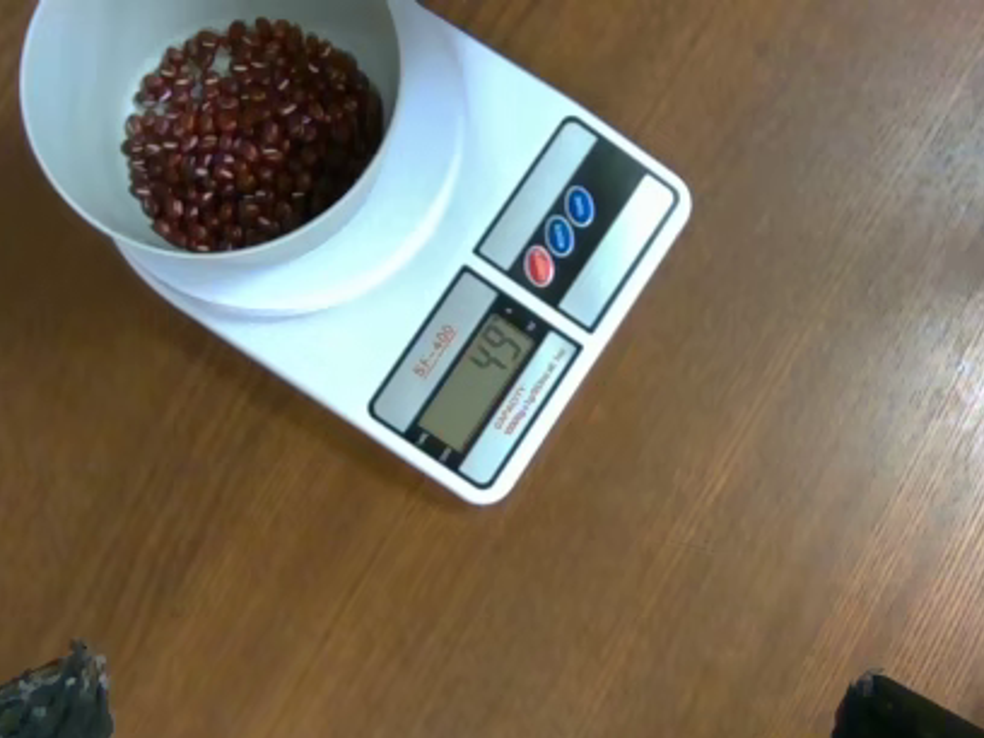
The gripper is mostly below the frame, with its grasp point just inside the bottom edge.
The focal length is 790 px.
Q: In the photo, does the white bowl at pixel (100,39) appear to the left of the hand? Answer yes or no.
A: Yes.
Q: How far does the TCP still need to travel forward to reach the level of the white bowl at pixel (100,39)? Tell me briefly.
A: About 22 cm, forward only.
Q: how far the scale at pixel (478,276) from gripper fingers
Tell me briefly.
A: The scale at pixel (478,276) is 23 cm away.
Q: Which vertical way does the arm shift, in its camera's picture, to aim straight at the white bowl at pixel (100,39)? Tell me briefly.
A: Move up in the image.
